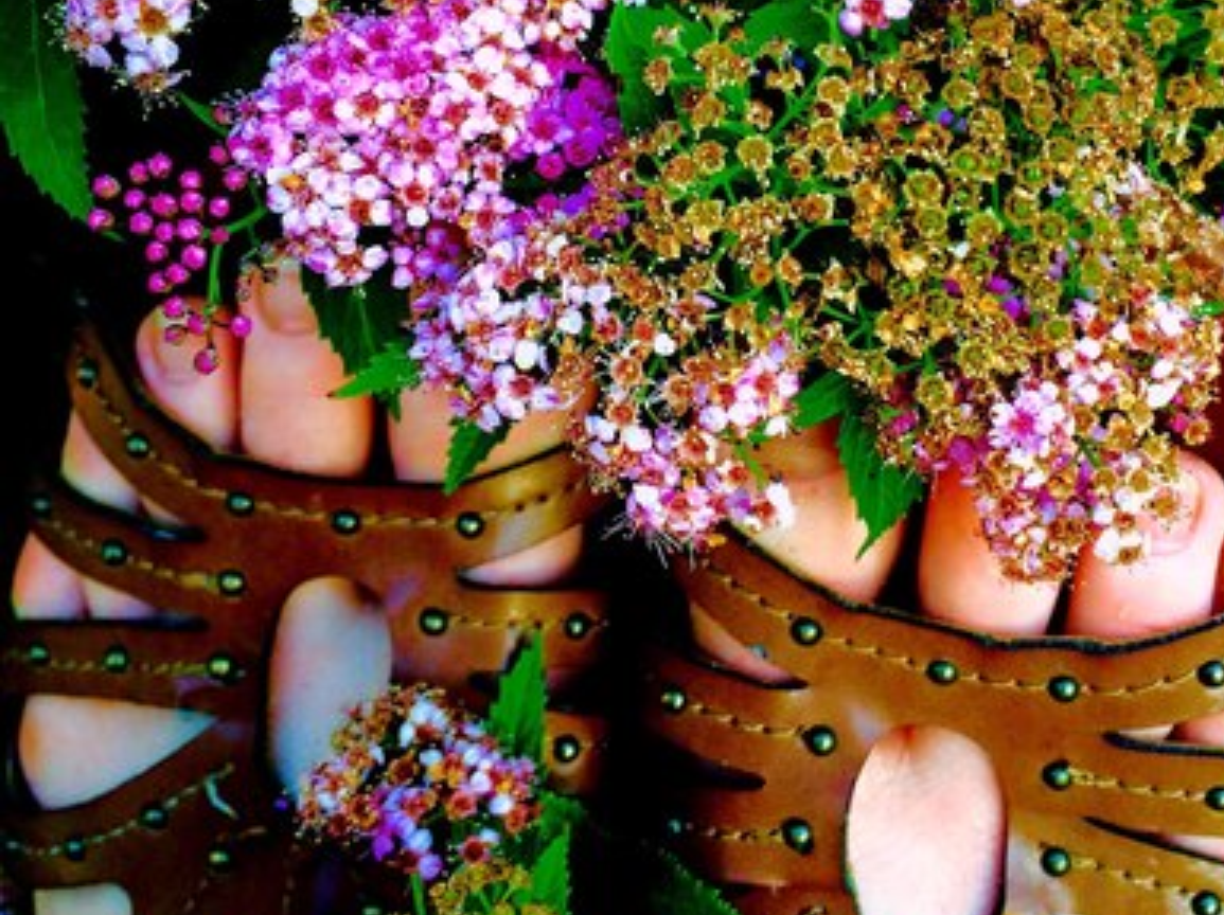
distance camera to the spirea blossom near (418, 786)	44.3 cm
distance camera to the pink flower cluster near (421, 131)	39.6 cm
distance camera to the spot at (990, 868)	45.7 cm
